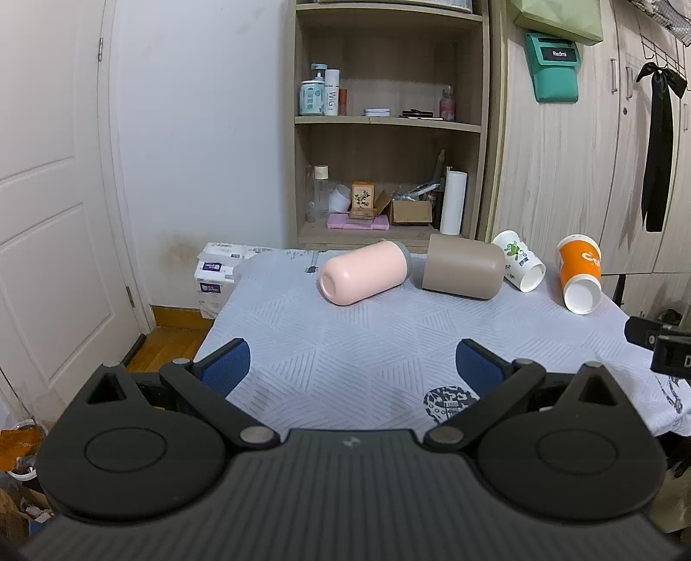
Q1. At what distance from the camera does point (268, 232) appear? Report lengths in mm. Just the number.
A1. 1221

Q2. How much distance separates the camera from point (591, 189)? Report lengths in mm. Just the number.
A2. 677

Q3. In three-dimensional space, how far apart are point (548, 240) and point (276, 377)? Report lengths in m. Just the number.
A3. 0.785

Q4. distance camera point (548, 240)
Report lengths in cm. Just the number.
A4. 74.9

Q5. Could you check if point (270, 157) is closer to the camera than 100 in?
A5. yes

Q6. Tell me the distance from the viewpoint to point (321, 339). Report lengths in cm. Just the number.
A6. 33.0

